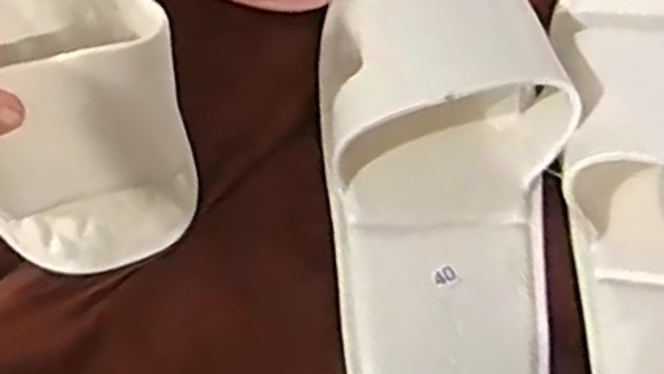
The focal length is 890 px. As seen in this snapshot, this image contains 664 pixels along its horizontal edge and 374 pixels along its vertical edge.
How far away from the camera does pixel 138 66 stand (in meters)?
0.356

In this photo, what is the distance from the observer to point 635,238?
0.448m

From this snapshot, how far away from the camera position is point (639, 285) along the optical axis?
17.38 inches

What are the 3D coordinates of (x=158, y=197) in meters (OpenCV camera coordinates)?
(-0.083, 0.005, 0.422)

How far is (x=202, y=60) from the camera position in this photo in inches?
19.12

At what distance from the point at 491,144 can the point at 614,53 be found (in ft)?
0.240

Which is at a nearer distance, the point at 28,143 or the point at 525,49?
the point at 28,143

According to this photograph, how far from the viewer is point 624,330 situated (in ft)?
1.416

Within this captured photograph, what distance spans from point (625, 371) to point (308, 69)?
214 millimetres

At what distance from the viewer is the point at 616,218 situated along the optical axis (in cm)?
45.0

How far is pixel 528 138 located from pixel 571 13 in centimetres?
9.0

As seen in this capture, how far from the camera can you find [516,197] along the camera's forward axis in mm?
440

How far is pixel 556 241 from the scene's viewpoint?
17.40 inches

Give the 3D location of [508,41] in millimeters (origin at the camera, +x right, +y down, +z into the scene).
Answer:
(84, -70, 434)

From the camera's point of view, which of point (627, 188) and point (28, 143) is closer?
point (28, 143)

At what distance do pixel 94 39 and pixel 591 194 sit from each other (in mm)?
249

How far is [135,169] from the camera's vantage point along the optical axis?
14.81 inches

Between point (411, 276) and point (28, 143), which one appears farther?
point (411, 276)

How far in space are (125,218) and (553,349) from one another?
0.678 ft

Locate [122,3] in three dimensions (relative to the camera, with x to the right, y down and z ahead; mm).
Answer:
(-94, -82, 388)
